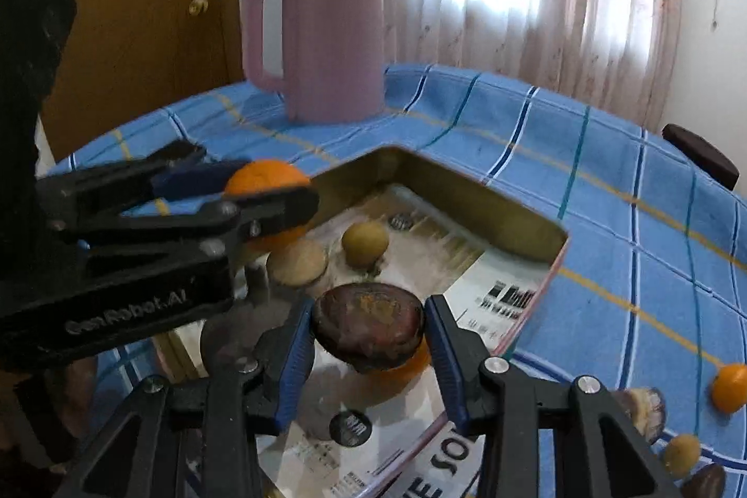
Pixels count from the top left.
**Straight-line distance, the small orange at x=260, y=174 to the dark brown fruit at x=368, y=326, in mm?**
Somewhere around 84mm.

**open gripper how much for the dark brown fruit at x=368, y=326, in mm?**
Around 36mm across.

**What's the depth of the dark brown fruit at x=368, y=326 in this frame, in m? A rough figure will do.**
Close to 0.10m.

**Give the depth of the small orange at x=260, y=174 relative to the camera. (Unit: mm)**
It's 140mm away.

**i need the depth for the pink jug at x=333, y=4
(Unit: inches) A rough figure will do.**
It's 12in away.

